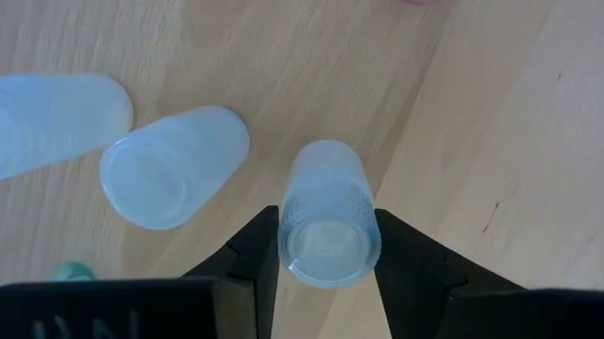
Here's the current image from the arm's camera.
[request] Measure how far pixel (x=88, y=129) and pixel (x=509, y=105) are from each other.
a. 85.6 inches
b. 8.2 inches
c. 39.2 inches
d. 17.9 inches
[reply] b. 8.2 inches
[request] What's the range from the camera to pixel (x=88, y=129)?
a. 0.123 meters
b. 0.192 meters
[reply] a. 0.123 meters
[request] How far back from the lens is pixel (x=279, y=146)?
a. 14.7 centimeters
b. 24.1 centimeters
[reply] a. 14.7 centimeters
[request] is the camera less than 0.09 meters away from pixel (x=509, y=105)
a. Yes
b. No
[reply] b. No
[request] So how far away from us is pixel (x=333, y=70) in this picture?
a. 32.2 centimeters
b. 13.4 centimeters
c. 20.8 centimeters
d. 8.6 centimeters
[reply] b. 13.4 centimeters
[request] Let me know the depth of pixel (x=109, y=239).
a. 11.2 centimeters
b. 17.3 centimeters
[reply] b. 17.3 centimeters
